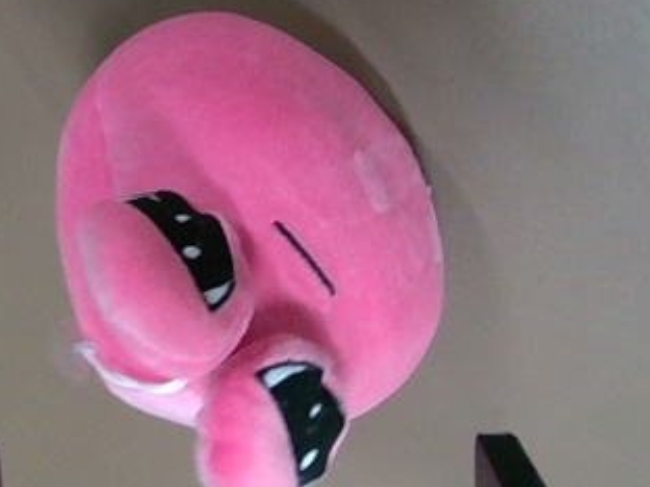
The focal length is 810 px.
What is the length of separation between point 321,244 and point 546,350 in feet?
0.56

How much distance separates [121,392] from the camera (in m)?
0.32

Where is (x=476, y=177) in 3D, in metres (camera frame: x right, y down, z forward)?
(0.071, -0.031, 0.381)

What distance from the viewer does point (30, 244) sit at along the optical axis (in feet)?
1.55

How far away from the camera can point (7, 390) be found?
527 millimetres

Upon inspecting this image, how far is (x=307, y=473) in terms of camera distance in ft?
0.87

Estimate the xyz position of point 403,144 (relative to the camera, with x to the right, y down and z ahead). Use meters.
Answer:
(0.032, -0.041, 0.331)

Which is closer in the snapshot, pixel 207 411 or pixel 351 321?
pixel 207 411

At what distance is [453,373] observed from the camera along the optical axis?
430mm

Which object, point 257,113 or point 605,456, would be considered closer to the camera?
point 257,113

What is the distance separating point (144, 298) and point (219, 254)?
38mm

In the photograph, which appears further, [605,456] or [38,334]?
[38,334]

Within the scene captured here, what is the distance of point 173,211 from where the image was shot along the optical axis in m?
0.25

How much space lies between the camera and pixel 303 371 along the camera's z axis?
0.860 ft

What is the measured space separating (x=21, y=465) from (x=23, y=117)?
25.2cm

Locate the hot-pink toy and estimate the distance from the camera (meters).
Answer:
[246,240], 0.277 meters

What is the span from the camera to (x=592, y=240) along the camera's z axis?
37.9cm

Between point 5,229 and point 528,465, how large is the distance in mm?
402
